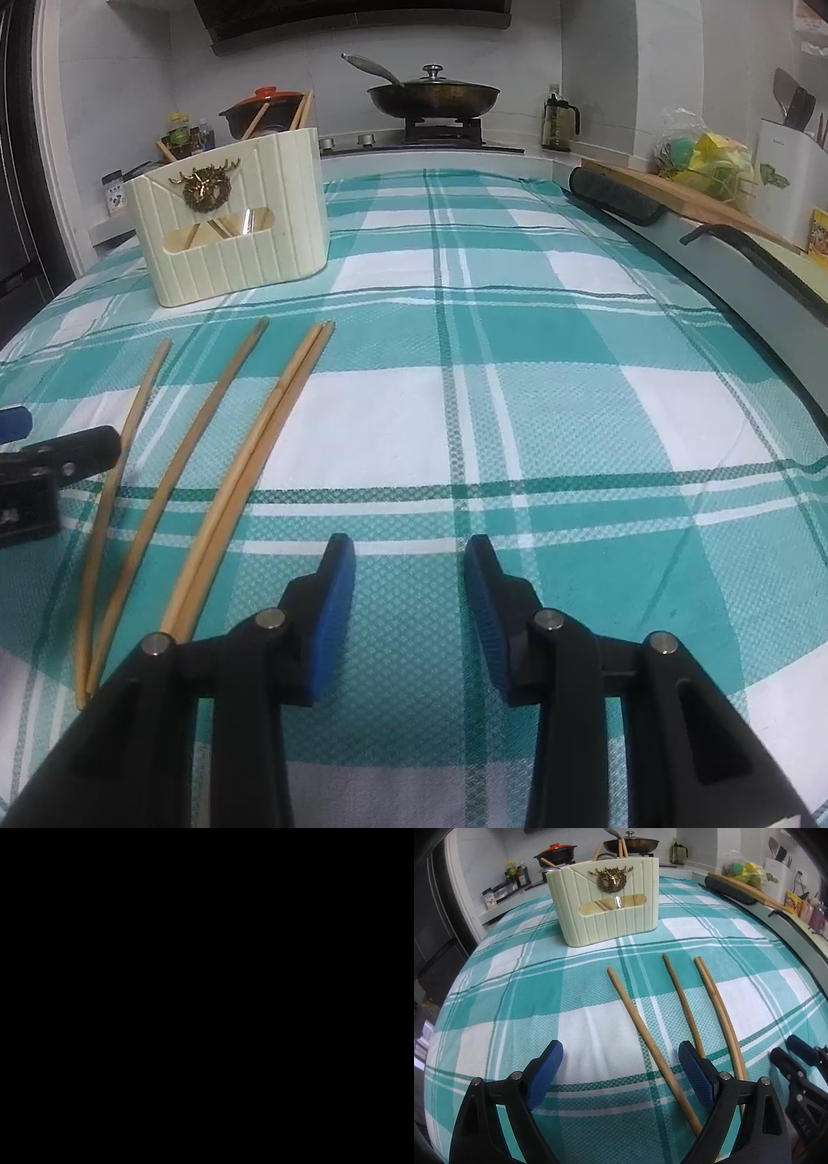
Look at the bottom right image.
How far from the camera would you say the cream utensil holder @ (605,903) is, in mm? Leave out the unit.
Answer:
184
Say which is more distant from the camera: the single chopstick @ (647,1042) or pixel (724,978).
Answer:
pixel (724,978)
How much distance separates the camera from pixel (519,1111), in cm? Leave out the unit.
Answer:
4.4
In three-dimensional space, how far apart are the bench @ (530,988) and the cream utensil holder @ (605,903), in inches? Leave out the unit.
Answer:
5.8
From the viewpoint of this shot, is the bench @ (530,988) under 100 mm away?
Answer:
no
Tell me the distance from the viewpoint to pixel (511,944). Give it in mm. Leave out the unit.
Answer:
273
